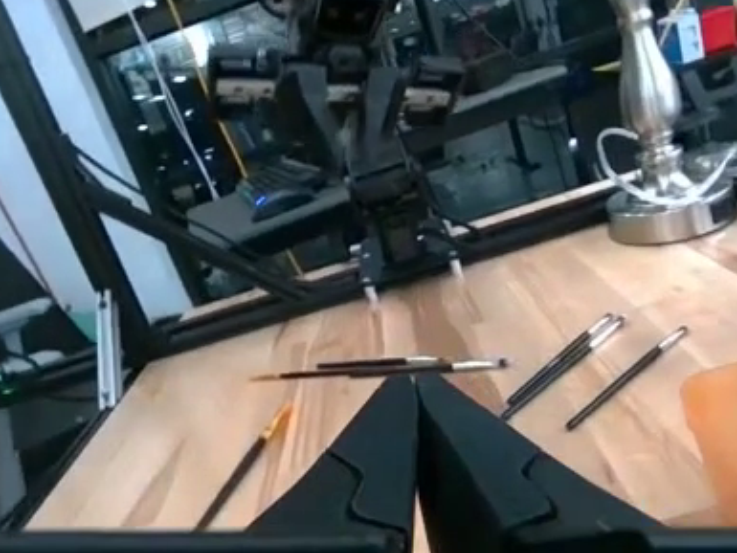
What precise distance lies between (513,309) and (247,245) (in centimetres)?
62.8

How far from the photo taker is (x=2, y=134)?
10.514ft

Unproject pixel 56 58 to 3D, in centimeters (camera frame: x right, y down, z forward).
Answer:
(-159.6, -111.6, 316.6)

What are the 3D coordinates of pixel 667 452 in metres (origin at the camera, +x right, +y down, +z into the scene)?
(0.171, 0.101, 0.353)

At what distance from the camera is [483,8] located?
3.504 m

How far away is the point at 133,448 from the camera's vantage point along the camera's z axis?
0.577m

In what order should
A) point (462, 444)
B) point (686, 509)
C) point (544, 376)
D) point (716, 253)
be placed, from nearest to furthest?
point (462, 444)
point (686, 509)
point (544, 376)
point (716, 253)

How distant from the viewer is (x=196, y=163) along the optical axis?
3.598 m

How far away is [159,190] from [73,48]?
0.859 metres

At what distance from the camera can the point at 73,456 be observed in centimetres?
60.0

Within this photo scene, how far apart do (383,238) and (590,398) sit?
0.392m

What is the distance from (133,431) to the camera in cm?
61.5

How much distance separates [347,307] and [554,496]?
0.699 m

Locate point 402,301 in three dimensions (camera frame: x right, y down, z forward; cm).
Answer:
(4.0, 2.9, 72.0)

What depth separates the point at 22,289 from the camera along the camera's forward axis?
2.888 m

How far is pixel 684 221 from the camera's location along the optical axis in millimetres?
620

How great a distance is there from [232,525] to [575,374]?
0.267 m

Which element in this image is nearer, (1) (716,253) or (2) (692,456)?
(2) (692,456)

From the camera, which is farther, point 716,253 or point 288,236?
point 288,236

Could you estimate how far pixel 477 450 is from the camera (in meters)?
0.074

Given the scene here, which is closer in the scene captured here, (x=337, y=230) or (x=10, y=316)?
(x=337, y=230)

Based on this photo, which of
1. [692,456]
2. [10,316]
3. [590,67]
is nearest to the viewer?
[692,456]

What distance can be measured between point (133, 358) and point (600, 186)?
68.2 cm
